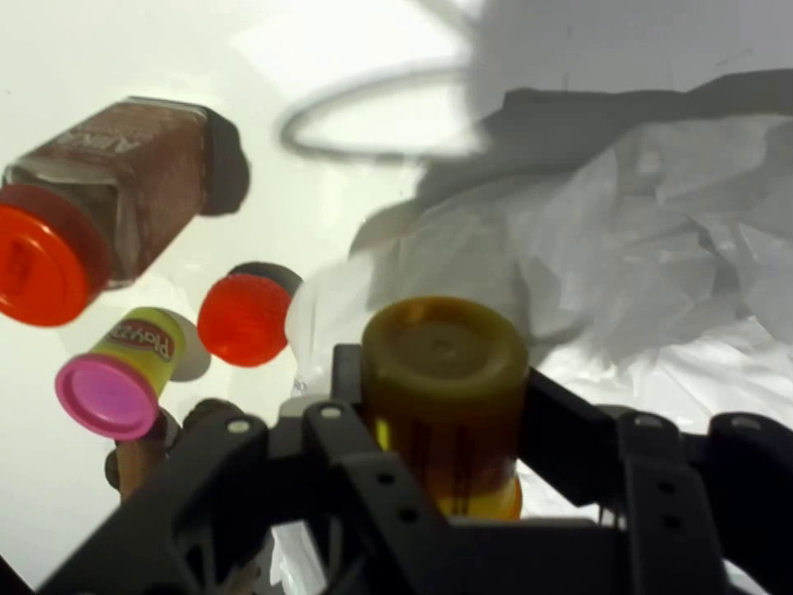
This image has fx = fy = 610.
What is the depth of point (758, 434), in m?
0.115
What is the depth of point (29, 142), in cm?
28.2
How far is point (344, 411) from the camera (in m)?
0.126
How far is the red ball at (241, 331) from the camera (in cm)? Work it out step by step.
Physical span ≈ 4.1 cm
Opposite edges: (238, 365), (247, 275)
Span in the image = sqrt((247 - 238)^2 + (365 - 275)^2) = 90 px
Distance from the camera = focal length * physical span / span in the image = 610 * 4.1 / 90 = 27.8 cm
